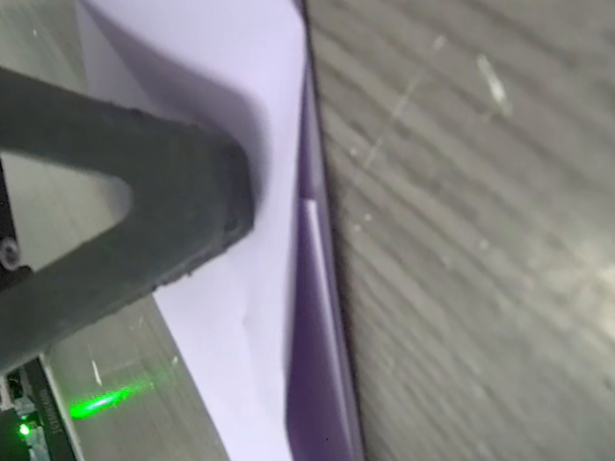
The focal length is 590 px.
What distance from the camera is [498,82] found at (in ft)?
0.18

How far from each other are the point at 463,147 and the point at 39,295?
6.8 centimetres

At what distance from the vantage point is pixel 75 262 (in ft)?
0.31

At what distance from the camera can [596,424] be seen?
0.05 meters

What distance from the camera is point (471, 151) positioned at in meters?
0.06

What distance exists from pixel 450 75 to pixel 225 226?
0.147ft

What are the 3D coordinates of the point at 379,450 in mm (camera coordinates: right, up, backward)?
(11, -30, -85)

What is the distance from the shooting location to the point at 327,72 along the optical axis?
0.08 metres

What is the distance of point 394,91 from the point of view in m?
0.07

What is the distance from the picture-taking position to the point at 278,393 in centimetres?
10.2

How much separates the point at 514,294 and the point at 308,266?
34mm

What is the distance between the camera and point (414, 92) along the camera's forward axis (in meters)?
0.07

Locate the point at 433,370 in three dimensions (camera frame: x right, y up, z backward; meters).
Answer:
(0.016, -0.016, -0.072)

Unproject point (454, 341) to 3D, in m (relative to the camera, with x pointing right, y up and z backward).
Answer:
(0.017, -0.012, -0.067)

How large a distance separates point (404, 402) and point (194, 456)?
99mm

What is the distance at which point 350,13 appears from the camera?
0.07 m
